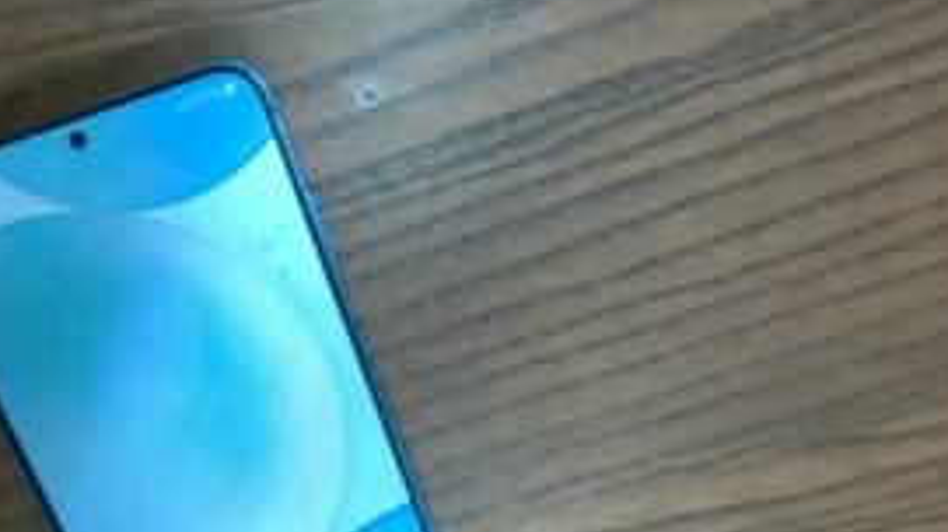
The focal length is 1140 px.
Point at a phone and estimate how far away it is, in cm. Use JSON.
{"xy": [120, 239], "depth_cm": 22.5}
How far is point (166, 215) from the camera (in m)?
0.23
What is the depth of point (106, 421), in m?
0.24
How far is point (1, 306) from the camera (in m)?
0.23
